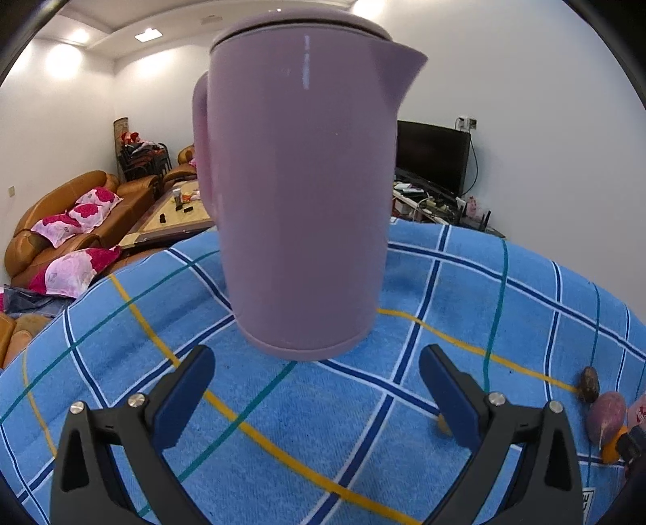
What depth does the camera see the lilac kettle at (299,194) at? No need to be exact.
about 12 cm
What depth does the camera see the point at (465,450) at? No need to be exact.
about 11 cm
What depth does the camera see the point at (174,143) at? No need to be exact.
about 295 cm
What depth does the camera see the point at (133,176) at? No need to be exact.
about 269 cm
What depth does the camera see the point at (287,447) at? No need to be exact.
about 12 cm
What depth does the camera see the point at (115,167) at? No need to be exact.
about 252 cm
